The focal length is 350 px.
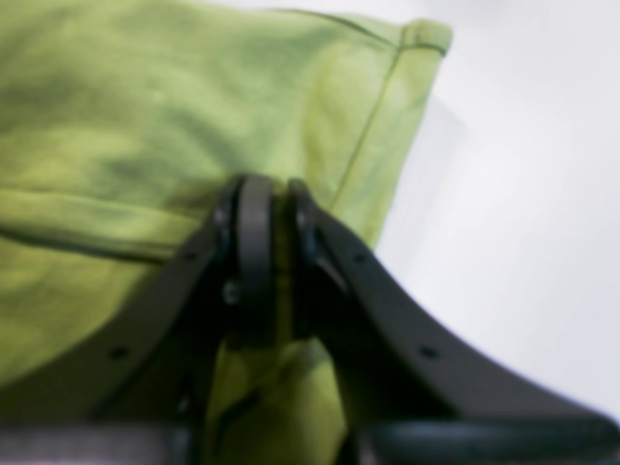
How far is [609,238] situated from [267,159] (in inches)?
5.96

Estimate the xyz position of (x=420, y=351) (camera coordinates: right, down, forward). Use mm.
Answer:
(18, 20, 60)

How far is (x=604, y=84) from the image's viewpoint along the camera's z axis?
6.87 inches

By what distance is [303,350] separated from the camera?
4.16 inches

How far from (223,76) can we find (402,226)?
0.082m

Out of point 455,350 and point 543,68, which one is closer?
point 455,350

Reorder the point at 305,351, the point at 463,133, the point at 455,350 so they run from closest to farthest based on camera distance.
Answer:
the point at 455,350 < the point at 305,351 < the point at 463,133

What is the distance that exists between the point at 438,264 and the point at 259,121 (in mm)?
84

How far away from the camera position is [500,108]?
0.509 ft

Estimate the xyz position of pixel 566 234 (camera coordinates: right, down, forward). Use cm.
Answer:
(10.5, 0.1, 15.7)

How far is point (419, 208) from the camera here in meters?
0.138

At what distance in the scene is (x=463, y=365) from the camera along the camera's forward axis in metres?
0.058

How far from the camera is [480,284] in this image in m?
0.142

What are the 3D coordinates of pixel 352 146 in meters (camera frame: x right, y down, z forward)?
(0.014, -0.029, 0.124)

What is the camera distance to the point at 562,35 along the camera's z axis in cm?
17.0

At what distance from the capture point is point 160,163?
0.355 ft

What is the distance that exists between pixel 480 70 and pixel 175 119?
0.126 metres

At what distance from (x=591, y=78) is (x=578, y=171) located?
0.046 metres

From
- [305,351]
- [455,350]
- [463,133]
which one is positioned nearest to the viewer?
[455,350]

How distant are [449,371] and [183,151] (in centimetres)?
9.6

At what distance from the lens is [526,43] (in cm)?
16.4

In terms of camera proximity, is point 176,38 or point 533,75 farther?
point 533,75

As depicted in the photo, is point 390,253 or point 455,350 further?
point 390,253
